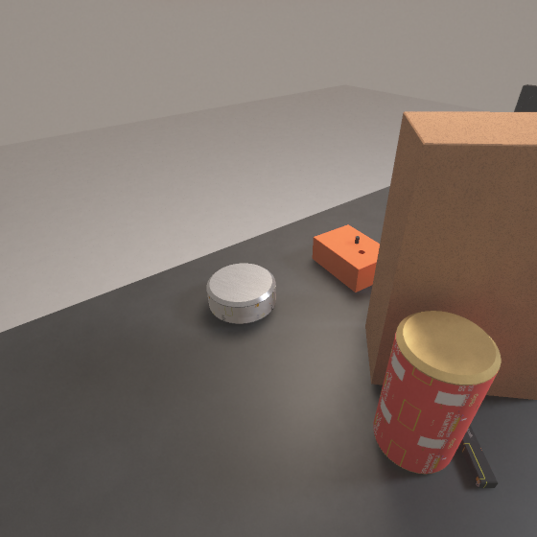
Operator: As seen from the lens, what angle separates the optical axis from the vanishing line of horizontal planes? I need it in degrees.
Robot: Roughly 36°
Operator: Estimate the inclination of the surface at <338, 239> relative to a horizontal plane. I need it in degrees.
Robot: Roughly 0°
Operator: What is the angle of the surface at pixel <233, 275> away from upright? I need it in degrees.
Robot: Roughly 90°
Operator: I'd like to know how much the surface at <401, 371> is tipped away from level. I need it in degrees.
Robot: Roughly 90°
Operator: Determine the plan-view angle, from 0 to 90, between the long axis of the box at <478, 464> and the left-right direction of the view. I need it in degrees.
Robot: Roughly 90°
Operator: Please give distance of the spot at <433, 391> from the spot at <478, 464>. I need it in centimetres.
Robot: Roughly 11.2 cm
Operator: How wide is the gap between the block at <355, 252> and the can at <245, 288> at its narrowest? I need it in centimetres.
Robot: Roughly 9.1 cm
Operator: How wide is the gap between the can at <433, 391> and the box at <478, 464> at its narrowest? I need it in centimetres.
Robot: Roughly 0.4 cm
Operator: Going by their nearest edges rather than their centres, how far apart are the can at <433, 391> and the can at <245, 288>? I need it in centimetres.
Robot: Roughly 16.5 cm
